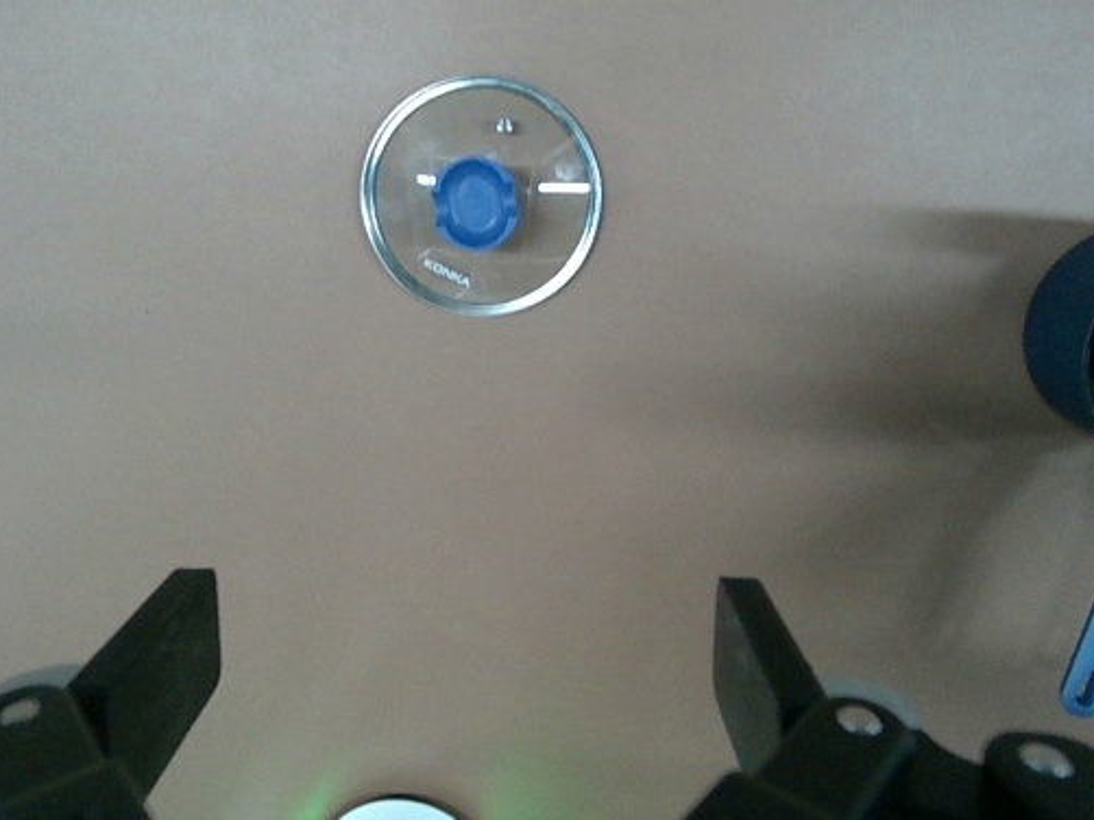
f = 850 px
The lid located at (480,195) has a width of 6.8 inches.
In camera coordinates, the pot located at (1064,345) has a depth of 22.1 inches.
